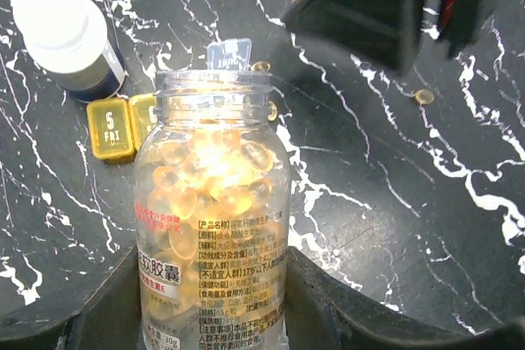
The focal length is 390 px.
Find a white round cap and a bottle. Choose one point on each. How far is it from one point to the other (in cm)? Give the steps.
White round cap: pixel (49, 6), depth ≈ 20.7 cm
Bottle: pixel (62, 26), depth ≈ 20.8 cm
Gap in the image plane ≈ 1.2 cm
Depth gap = 20.8 - 20.7 = 0.1 cm
Distance = √(gap in the image plane² + depth gap²) = √(1.2² + 0.1²) = 1.2 cm
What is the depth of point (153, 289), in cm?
11.8
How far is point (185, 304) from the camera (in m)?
0.113
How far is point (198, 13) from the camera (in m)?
0.299
